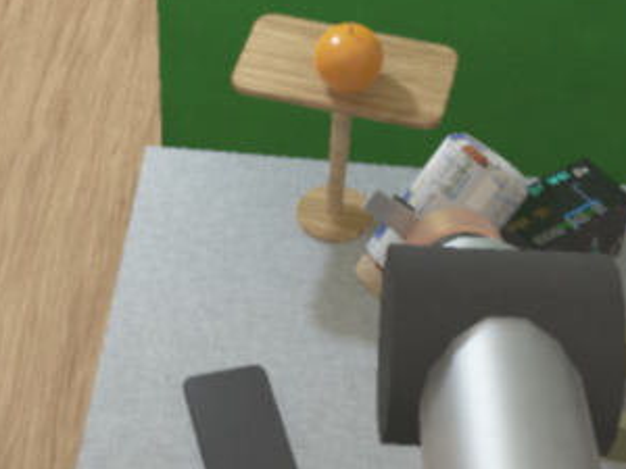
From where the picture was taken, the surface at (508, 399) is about seventy-one centimetres away.
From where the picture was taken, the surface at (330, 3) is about one hundred sixty centimetres away.
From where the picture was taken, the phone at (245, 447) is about one hundred thirty centimetres away.
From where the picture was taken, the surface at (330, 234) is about one hundred forty-seven centimetres away.
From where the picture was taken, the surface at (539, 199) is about one hundred forty-two centimetres away.
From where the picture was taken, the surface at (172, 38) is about one hundred sixty-five centimetres away.
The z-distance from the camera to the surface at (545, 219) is one hundred forty centimetres.
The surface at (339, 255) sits one hundred forty-seven centimetres from the camera.
